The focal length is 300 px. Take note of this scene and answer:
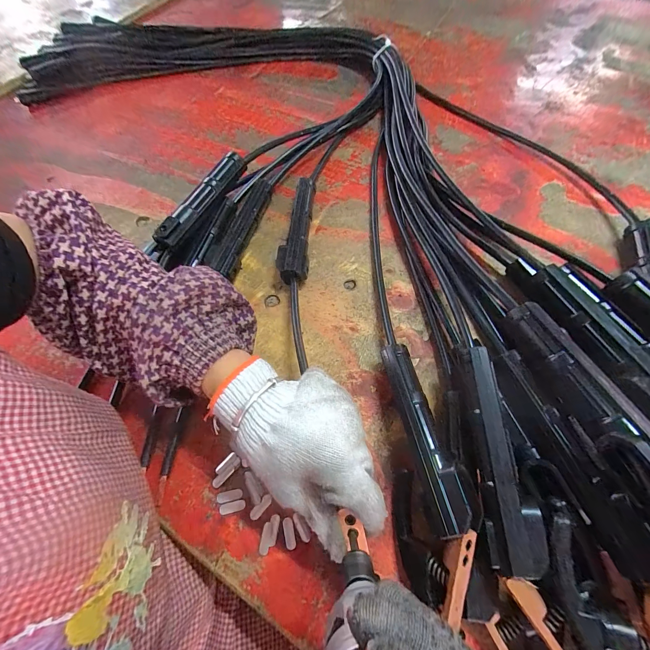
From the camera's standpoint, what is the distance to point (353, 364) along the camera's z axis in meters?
0.316

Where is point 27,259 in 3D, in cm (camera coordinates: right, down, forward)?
(-20.7, -4.5, 20.9)

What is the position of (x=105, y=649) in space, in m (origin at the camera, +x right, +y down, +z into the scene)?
(-0.127, 0.188, 0.173)

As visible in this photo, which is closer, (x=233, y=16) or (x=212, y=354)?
(x=212, y=354)

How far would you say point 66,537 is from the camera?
0.519ft

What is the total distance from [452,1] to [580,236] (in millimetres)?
693

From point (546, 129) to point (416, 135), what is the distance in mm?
215

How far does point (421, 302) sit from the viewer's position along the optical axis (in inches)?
13.60

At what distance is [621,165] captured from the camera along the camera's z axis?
0.428m

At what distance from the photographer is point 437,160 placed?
1.482 ft

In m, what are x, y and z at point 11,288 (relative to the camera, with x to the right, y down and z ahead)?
(-0.229, -0.027, 0.219)

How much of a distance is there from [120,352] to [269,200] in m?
0.275

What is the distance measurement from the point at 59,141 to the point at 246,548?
0.703 m

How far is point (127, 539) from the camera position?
0.197 meters

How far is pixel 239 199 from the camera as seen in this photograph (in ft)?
1.346

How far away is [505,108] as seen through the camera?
0.499 meters

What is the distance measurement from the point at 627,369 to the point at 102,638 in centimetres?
41.3

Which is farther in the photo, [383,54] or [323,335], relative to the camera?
[383,54]

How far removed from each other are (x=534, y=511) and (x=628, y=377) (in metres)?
0.141

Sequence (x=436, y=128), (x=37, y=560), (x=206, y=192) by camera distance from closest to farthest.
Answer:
(x=37, y=560) → (x=206, y=192) → (x=436, y=128)

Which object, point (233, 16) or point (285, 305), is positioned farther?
point (233, 16)

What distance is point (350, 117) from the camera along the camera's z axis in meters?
0.474

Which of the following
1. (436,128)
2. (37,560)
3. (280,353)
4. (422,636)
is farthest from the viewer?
(436,128)
